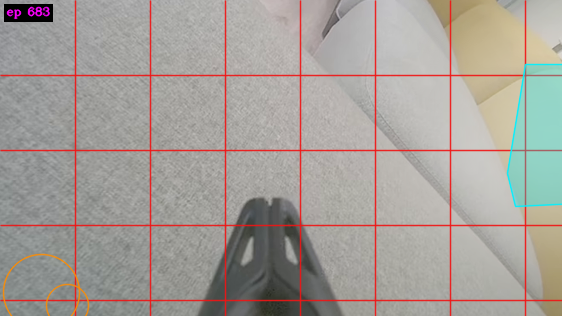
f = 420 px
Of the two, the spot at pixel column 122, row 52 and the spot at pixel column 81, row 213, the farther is the spot at pixel column 122, row 52.
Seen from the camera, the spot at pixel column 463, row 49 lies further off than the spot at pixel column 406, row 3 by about 0.43 m.
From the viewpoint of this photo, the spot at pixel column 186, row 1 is 0.28 m away.
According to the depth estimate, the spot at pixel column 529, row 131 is 1.29 m from the camera.
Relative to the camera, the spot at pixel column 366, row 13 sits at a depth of 1.25 m.
